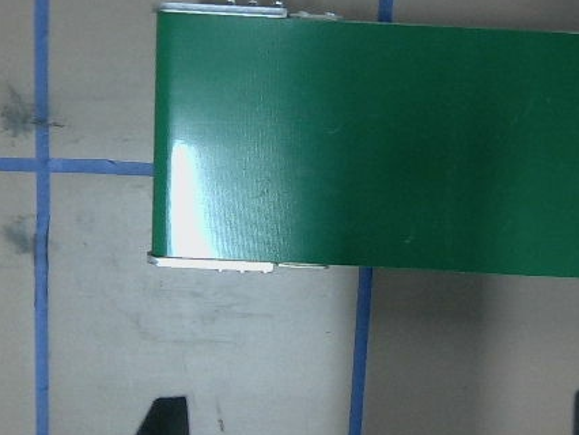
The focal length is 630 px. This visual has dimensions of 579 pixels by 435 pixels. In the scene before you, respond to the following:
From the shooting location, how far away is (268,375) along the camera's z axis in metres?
0.483

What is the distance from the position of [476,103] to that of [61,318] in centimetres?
33.4

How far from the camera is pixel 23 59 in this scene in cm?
44.7

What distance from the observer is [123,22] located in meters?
0.438

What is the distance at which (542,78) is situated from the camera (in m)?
0.362

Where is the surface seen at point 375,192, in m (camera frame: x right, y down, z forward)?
(0.052, -0.015, 0.380)

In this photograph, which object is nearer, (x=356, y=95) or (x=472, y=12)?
(x=356, y=95)

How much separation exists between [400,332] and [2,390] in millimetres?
303

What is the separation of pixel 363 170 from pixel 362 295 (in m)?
0.124

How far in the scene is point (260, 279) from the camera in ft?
1.537

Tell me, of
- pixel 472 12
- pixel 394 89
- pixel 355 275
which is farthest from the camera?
pixel 355 275

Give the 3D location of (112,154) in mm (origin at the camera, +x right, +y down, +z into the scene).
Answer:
(-126, -45, 456)

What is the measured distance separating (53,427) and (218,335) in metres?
0.146

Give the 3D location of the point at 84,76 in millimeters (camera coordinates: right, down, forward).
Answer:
(-143, -99, 447)

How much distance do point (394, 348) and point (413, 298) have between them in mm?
41

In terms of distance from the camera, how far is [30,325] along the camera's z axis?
1.592 feet

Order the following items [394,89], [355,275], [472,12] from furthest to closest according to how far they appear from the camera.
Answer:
[355,275]
[472,12]
[394,89]

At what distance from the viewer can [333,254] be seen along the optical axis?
387mm

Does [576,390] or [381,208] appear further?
[576,390]

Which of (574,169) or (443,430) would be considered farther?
(443,430)

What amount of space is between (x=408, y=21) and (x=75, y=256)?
0.293m

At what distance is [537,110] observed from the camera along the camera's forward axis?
14.40 inches

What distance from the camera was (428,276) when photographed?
460 mm
